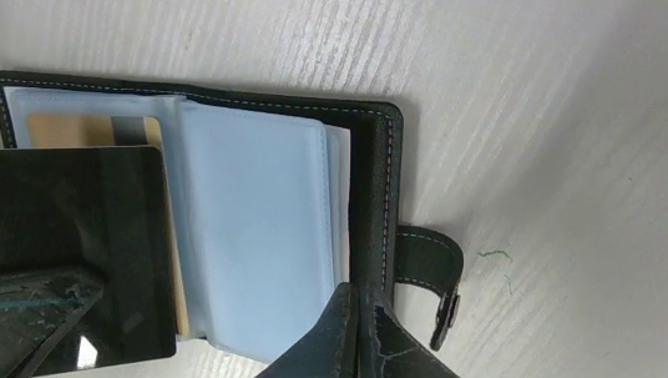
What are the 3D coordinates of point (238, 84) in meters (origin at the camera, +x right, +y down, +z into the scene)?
(-0.031, -0.034, 0.184)

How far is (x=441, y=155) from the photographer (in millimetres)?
168

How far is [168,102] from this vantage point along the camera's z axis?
18.8 cm

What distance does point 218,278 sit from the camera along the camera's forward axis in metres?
0.20

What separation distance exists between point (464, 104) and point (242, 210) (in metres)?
0.08

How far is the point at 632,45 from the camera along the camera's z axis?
14.1cm

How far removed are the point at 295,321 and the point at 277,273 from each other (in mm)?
19

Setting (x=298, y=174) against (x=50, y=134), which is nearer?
(x=298, y=174)

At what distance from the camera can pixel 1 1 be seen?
20.6 centimetres

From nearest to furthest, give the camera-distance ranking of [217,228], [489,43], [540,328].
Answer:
[489,43]
[540,328]
[217,228]

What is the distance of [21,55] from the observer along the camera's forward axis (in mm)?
210

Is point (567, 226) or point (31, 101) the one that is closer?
point (567, 226)

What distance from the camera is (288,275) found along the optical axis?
0.625 ft

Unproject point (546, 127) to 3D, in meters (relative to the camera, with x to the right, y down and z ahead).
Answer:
(0.062, -0.018, 0.155)

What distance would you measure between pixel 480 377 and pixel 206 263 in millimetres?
109

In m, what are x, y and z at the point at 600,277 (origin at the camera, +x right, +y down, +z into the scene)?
(0.083, 0.028, 0.162)

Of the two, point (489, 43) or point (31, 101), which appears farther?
point (31, 101)

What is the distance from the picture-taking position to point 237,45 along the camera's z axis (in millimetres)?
180

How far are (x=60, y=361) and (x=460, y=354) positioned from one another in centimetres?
14.3

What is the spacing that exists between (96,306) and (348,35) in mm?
128

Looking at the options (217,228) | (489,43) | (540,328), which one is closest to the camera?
(489,43)

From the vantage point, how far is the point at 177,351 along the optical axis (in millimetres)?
232

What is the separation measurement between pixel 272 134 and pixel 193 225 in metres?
0.05
